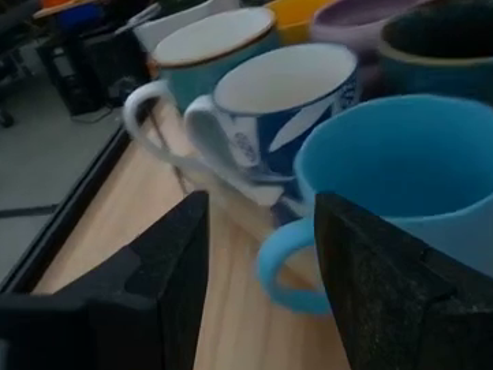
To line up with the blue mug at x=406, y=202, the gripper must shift right.
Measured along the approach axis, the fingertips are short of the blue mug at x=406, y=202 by 104 millimetres.
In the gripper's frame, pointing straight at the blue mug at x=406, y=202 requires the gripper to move down.
